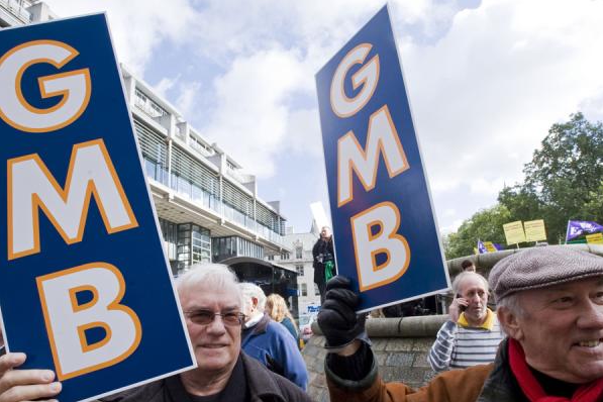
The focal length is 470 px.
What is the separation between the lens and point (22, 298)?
142 centimetres

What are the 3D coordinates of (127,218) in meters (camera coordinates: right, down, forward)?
(-0.58, 0.06, 1.57)

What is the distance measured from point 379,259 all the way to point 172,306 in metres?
0.73

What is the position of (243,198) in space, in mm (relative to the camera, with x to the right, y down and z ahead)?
(-4939, -220, 40193)

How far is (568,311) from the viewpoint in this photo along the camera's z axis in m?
1.41

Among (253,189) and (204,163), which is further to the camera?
(253,189)

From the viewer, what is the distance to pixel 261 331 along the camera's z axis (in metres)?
2.99

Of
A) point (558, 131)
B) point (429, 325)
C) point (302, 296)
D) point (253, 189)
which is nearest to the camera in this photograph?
point (429, 325)

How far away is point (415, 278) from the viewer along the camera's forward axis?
1.57 meters

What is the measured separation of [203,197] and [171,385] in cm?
2999

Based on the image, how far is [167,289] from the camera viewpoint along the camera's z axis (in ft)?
5.03

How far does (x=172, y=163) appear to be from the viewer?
28.0 metres

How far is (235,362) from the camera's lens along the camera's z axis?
1.96 metres

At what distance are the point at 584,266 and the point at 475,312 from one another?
1.53 m

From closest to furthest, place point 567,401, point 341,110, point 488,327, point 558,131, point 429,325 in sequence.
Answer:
point 567,401 → point 341,110 → point 488,327 → point 429,325 → point 558,131

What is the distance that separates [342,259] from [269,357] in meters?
1.32

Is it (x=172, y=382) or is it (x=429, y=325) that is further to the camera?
(x=429, y=325)

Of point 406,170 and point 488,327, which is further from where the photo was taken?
point 488,327

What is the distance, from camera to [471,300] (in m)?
2.85

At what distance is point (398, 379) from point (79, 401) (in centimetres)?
360

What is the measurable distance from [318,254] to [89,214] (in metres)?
5.05

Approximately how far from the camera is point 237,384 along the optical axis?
1.93 meters

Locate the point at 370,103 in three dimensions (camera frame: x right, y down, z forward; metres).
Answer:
(0.27, -0.39, 1.85)
